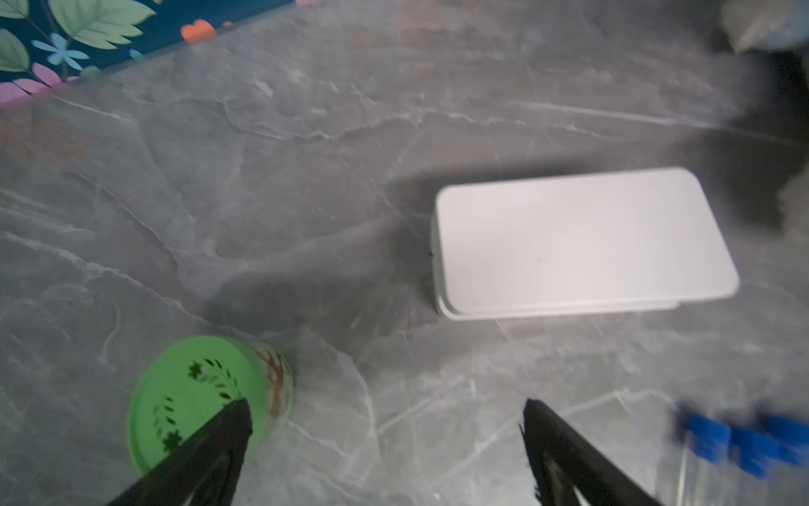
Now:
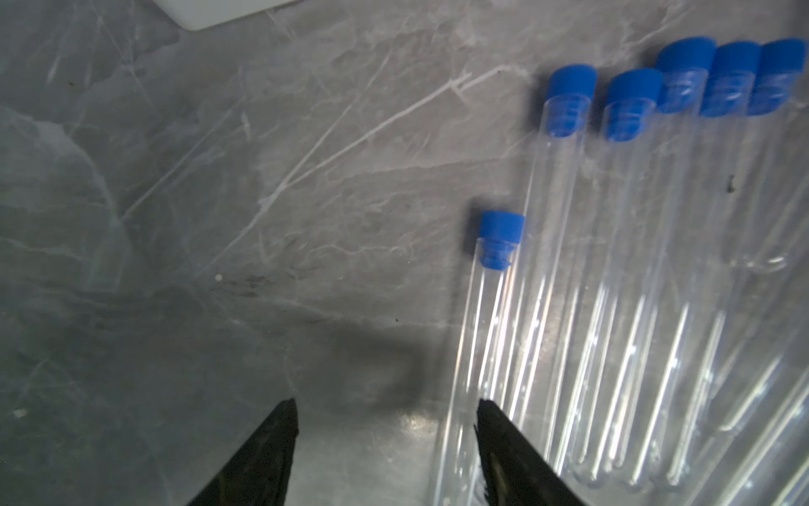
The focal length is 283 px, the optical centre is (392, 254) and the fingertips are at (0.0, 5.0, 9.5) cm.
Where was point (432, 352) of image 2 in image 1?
out of view
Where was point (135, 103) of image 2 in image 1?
[402, 355]
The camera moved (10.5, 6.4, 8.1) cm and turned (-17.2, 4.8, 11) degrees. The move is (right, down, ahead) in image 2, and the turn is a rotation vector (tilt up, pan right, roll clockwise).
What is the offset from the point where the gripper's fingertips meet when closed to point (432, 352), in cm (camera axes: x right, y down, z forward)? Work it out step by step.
Same point in image 1: out of view, so can't triangulate
Estimated depth ≈ 11.9 cm
Right of the camera ≈ 1.7 cm
Down from the camera ≈ 3.9 cm
From the fingertips = (right, down, depth) - fingertips = (1.7, 3.9, 11.9) - (0.0, 5.0, 9.5) = (1.7, -1.1, 2.4) cm
Would the fingertips close on that exact spot? no
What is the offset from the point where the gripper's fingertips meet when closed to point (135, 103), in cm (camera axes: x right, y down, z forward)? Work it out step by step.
Same point in image 1: (402, 355)
Lens distortion: small
Without the rotation = (402, 355) rotated by (17.2, -4.8, -11) degrees = (388, 265)
Parallax in x = 388 - 135 = 253 px
Pixels from centre = 388 - 392 = -4 px
Depth = (focal length · move right - pixels from centre · move ahead) / parallax = (283 · 10.5 - (-4) · 8.1) / 253 = (2971.5 - (-32.4)) / 253 = 3003.9 / 253 = 11.9 cm
Right of the camera ≈ -10.8 cm
Down from the camera ≈ -5.9 cm
From the fingertips = (right, down, depth) - fingertips = (-10.8, -5.9, 11.9) - (0.0, 5.0, 9.5) = (-10.8, -10.9, 2.4) cm
Would the fingertips close on that exact spot? no
